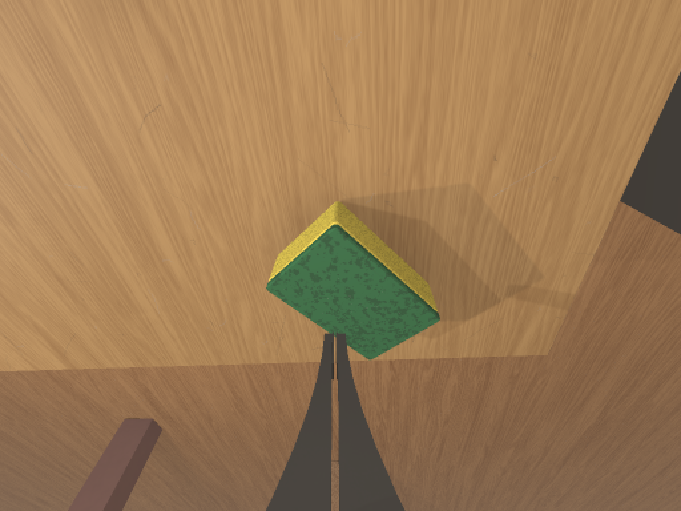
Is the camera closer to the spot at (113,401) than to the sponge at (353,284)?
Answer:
No
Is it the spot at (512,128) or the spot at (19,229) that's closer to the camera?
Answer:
spot at (512,128)
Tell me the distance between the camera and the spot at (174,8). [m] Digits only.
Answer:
0.140
